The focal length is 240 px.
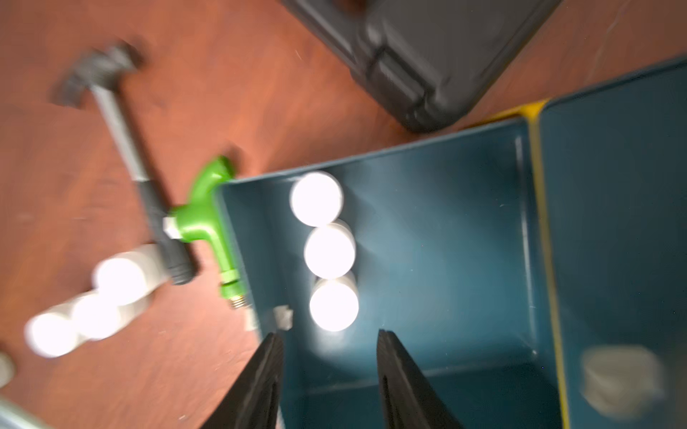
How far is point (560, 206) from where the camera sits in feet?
0.341

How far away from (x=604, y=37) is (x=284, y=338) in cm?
30.7

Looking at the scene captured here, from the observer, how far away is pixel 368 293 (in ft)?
0.651

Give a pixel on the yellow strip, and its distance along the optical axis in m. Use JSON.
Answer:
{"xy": [541, 208], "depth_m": 0.114}

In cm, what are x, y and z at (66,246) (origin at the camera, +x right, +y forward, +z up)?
(-22.2, 19.9, -2.7)

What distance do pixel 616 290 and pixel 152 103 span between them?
278 millimetres

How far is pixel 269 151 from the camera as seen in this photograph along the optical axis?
185mm

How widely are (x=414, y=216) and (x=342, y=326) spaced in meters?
0.093

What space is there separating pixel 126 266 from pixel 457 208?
0.244 metres

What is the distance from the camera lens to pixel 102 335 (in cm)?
17.5

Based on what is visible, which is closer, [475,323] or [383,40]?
[383,40]

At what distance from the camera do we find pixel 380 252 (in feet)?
0.632

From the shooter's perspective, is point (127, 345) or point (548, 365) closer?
point (548, 365)

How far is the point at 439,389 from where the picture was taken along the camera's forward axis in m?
0.195

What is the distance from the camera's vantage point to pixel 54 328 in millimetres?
173

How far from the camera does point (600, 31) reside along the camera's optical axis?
0.170 meters

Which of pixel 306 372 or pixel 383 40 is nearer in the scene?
pixel 383 40

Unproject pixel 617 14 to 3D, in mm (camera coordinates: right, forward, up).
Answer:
(199, 169, 129)
